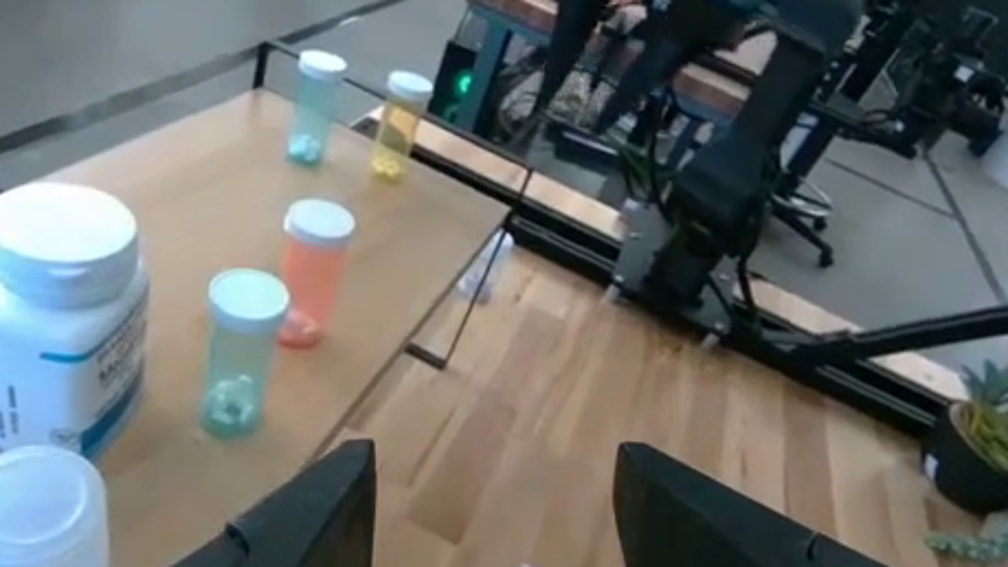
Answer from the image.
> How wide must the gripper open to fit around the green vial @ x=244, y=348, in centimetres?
2.1 cm
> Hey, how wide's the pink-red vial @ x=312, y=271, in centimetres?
2.4 cm
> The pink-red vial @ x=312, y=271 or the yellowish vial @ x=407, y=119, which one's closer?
the pink-red vial
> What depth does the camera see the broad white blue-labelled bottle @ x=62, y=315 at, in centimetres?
20.0 cm
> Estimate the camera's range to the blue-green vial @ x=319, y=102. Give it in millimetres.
415 mm
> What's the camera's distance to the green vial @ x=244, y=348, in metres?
0.238 m
